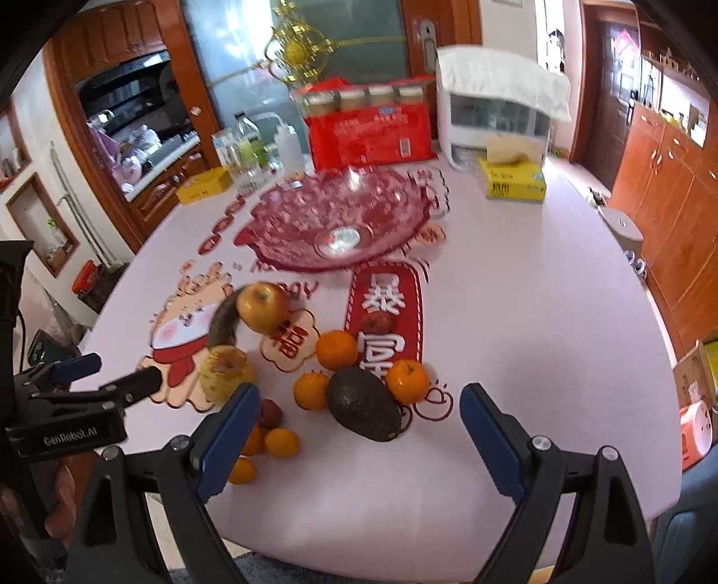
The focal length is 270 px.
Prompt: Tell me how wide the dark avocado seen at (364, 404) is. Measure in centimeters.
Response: 5.5 cm

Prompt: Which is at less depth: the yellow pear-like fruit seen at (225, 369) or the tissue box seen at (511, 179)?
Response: the yellow pear-like fruit

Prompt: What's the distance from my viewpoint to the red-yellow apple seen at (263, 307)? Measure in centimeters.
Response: 31.2 cm

